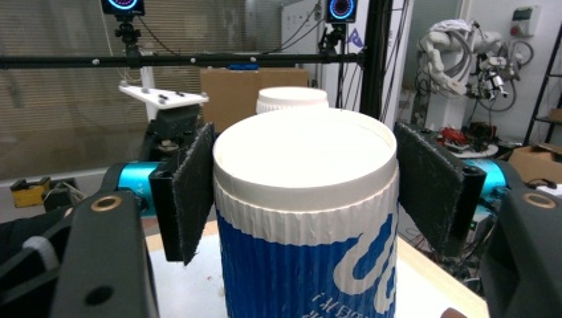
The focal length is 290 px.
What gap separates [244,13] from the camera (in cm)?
236.6

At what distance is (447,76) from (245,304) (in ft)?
9.69

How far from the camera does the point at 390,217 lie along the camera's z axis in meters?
0.09

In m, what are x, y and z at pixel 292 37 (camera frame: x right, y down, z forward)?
(0.089, -0.958, 2.277)

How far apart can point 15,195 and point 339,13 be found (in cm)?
228.4

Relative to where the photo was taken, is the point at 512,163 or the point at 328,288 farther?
the point at 512,163

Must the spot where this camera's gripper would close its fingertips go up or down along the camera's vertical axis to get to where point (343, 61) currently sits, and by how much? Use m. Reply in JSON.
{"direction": "up", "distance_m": 0.466}

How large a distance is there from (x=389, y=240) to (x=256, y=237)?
0.04m

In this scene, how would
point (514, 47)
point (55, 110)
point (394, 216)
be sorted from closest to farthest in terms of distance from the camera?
point (394, 216) → point (55, 110) → point (514, 47)

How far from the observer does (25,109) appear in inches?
81.51

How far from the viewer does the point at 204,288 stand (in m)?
0.51

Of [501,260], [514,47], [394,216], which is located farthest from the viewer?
[514,47]

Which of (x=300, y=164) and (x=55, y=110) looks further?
(x=55, y=110)

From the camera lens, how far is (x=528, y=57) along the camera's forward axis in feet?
8.80

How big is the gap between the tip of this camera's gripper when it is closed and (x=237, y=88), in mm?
1878

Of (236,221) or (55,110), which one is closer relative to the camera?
(236,221)

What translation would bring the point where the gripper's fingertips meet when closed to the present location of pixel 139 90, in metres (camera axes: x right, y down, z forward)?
(-0.160, -0.079, 0.194)

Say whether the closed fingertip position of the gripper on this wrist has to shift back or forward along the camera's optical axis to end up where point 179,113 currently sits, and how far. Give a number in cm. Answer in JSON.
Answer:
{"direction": "forward", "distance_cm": 19.7}

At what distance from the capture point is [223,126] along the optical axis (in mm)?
1960

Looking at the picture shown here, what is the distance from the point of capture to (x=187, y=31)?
2.26m

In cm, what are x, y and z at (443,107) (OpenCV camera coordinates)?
(159.6, -49.9, 282.0)

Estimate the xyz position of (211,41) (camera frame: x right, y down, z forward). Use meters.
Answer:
(-0.571, -0.959, 2.354)

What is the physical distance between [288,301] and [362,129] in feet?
0.21

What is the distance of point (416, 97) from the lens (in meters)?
3.05

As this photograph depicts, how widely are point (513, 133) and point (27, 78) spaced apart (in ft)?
13.81

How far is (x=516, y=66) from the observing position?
8.884 ft

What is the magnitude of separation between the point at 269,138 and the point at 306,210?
0.04 m
